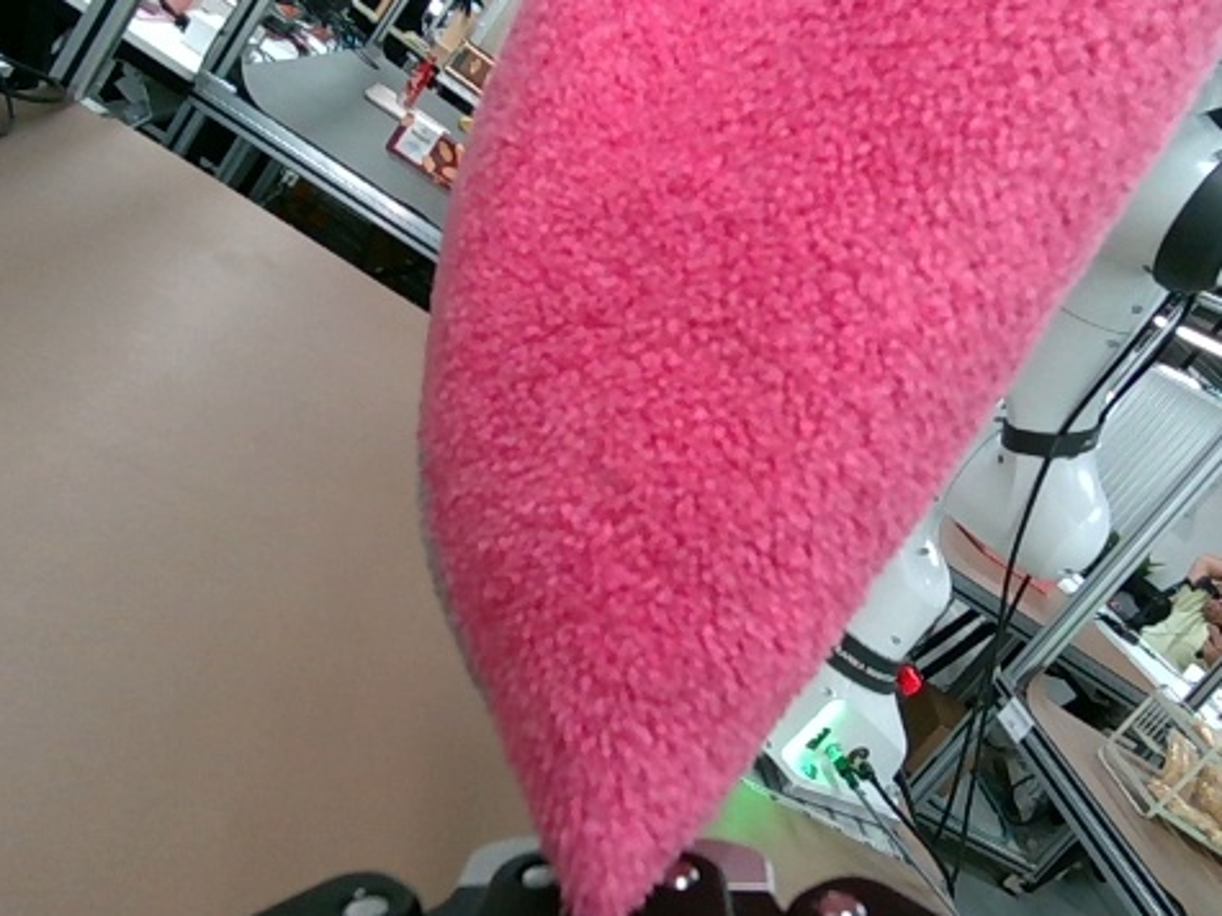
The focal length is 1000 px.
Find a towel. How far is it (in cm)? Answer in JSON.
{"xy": [850, 63], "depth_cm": 12.4}
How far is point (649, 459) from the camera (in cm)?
12.1
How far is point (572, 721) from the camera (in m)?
0.12
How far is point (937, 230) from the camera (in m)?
0.12
